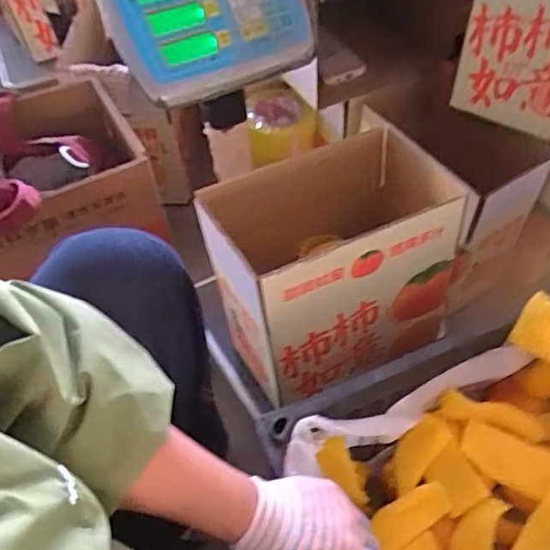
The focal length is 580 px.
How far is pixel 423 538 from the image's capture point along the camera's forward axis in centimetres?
57.3

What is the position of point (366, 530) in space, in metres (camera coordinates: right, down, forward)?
(0.080, 0.222, 0.464)

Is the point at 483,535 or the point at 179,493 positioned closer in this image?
the point at 179,493

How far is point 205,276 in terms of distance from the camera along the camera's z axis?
0.974 metres

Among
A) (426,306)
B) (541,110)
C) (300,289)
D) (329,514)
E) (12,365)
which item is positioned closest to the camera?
(12,365)

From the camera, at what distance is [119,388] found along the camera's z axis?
38.4 cm

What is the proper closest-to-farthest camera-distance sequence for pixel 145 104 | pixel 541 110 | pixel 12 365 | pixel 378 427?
pixel 12 365, pixel 378 427, pixel 541 110, pixel 145 104

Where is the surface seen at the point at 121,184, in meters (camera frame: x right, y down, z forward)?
(-0.201, -0.111, 0.851)

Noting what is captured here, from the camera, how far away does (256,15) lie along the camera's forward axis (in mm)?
785

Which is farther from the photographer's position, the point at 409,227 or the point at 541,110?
the point at 541,110

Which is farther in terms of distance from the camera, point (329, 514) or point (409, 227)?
point (409, 227)

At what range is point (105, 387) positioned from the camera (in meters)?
0.379

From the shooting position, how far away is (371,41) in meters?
1.023

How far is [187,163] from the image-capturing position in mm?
1109

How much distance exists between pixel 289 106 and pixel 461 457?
64.8 cm

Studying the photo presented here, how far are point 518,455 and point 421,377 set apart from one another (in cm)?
13.7

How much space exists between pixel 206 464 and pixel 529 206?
0.709 metres

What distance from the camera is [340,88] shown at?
98.5 centimetres

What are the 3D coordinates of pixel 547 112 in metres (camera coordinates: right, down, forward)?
(0.387, -0.220, 0.845)

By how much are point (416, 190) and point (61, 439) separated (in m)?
0.486

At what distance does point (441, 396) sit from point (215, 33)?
505 millimetres

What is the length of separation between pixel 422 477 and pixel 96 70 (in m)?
0.734

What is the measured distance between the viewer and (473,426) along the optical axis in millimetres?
608
